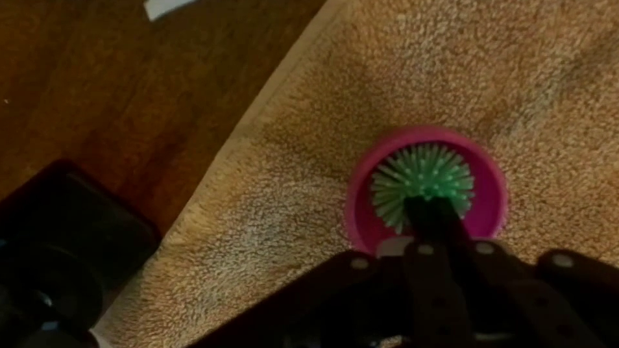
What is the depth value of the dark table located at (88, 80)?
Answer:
Around 19.2 cm.
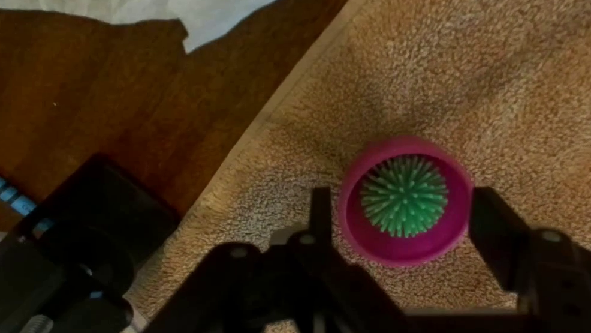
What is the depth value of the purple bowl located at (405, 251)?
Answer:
Around 19.4 cm.
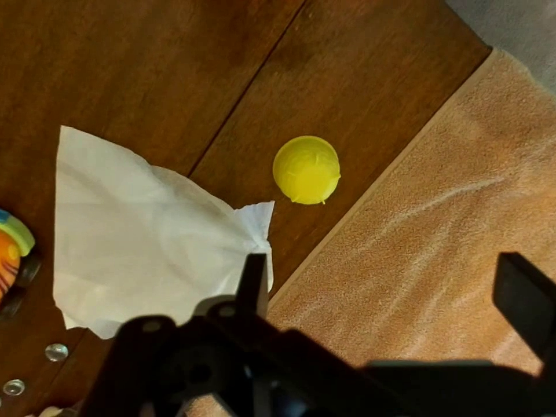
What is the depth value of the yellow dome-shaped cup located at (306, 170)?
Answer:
Around 34.5 cm.
